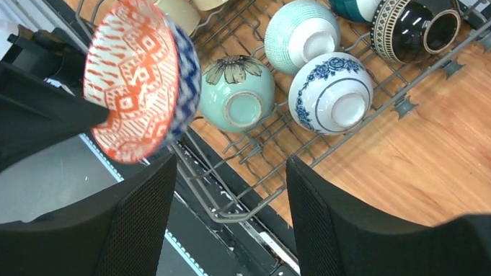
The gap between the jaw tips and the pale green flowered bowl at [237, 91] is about twenty-six centimetres.
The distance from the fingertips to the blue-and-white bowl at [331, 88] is twenty-six centimetres.
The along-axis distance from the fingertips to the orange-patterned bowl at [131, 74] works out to eleven centimetres.
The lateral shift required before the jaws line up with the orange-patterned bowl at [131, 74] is eight centimetres to the left.
